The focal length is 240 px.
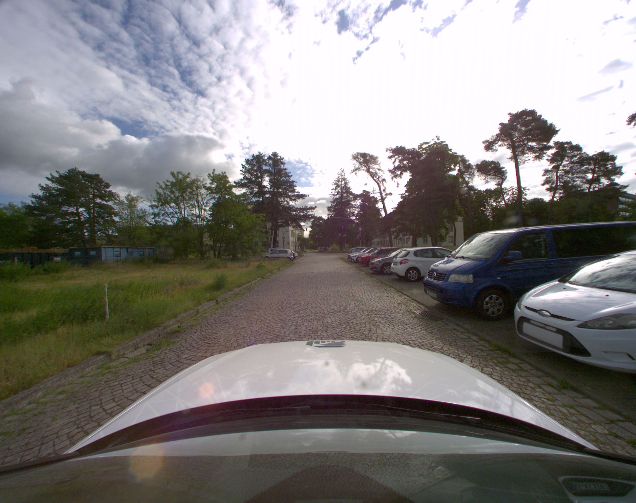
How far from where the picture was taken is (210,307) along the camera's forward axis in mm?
6867

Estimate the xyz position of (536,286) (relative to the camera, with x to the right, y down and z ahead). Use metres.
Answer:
(3.50, 0.58, 3.88)

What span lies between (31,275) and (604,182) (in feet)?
237

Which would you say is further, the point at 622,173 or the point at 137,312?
the point at 622,173

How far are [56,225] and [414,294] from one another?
66620 mm

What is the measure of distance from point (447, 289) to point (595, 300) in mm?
2324

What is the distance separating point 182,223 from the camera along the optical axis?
2442cm

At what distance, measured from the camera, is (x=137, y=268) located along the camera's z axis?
63.1 feet

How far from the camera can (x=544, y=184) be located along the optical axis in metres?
50.9

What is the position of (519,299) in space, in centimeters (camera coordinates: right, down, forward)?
(309, 77, 373)

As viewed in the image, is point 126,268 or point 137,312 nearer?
point 137,312

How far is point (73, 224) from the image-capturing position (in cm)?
4304

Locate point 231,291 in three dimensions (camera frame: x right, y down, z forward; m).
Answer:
(-3.30, 1.48, 8.64)

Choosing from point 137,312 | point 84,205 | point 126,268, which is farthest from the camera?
point 84,205

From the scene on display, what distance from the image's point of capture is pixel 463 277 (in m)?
5.09

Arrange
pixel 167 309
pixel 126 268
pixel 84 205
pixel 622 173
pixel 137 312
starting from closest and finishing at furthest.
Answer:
pixel 137 312 → pixel 167 309 → pixel 126 268 → pixel 622 173 → pixel 84 205

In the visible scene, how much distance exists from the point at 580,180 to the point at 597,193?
141 inches

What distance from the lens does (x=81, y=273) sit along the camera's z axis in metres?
15.0

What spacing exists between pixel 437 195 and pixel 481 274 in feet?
83.3

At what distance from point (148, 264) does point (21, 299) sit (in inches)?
554

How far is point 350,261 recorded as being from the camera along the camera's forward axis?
25.3m

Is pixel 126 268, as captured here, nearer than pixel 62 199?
Yes

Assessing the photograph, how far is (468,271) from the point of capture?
503 centimetres
